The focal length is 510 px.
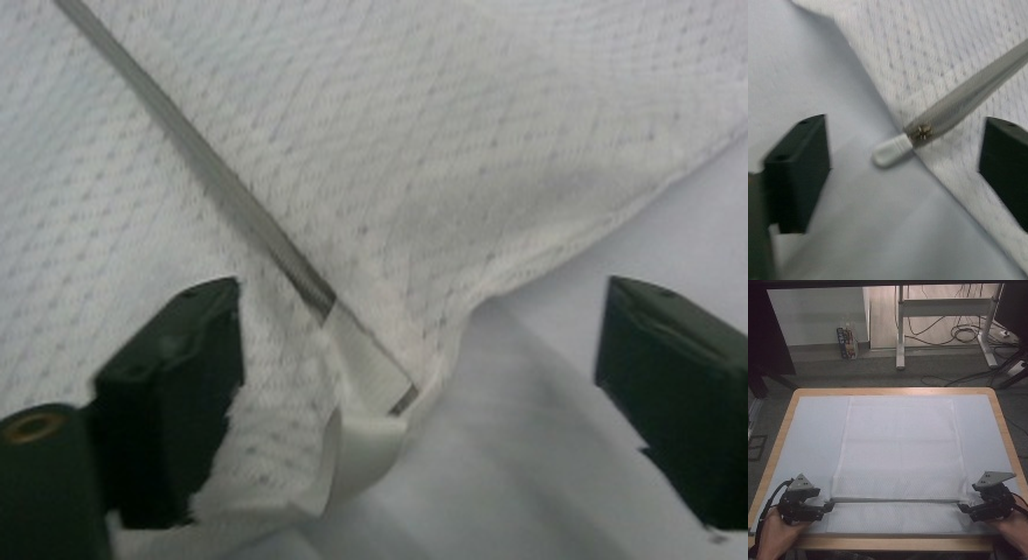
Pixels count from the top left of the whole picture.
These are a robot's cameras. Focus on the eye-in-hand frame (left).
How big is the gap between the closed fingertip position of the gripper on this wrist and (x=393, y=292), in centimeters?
2.0

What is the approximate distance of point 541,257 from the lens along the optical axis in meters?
0.137

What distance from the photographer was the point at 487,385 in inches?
5.12

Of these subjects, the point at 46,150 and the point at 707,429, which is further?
the point at 46,150

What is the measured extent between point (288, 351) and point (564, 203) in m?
0.084

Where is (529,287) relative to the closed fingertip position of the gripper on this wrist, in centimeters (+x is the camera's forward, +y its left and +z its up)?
(2.7, -3.3, 0.4)

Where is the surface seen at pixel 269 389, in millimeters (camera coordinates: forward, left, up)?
(103, 21, -22)

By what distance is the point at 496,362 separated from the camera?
0.132 meters

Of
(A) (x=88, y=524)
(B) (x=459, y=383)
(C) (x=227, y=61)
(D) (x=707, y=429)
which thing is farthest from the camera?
(C) (x=227, y=61)

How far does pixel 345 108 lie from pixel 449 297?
0.222ft

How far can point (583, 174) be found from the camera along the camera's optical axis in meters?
0.140

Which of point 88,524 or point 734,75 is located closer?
point 88,524

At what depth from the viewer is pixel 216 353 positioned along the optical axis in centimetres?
8.2

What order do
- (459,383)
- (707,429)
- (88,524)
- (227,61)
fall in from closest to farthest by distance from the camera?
(88,524), (707,429), (459,383), (227,61)

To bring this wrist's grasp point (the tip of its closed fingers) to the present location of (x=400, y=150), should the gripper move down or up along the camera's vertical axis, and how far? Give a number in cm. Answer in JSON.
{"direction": "up", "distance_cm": 4.4}

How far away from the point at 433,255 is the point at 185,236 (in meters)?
0.066

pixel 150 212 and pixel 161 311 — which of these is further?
pixel 150 212

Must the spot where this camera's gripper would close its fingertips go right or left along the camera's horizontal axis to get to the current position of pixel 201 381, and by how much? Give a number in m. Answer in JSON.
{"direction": "left", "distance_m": 0.036}

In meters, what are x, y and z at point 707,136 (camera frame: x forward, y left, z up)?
(0.145, -0.097, 0.042)

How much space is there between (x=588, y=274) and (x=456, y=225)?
0.129ft

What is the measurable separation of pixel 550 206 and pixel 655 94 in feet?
0.169

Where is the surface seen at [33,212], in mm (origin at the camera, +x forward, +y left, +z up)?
(146, 98, 19)

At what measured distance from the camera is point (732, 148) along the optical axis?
0.154m

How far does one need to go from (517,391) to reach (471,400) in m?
0.012

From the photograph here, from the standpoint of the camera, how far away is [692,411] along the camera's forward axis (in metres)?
0.072

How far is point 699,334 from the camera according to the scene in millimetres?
73

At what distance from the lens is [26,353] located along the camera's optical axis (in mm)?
124
